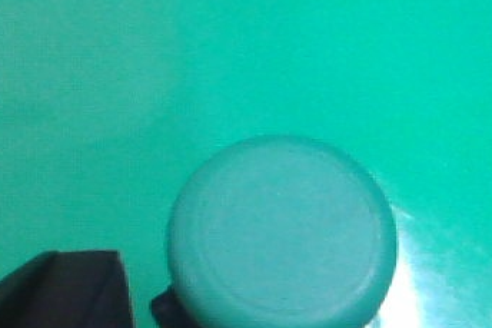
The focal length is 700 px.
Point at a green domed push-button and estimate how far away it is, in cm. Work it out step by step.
Position in the image: (283, 234)
Edges: (169, 247), (395, 247)
Size in pixels = 395 - 169 = 226 px
Actual size ≈ 3.7 cm
Distance = focal length * actual size / size in pixels = 700 * 3.7 / 226 = 11.5 cm
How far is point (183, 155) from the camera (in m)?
0.205
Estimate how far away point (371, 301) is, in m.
0.111
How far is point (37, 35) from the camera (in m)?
0.219
